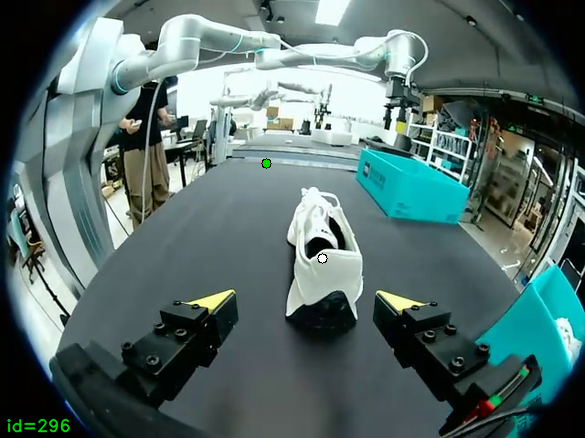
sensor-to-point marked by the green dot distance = 89 centimeters
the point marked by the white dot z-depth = 18 centimeters
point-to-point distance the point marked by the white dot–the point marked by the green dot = 82 centimeters
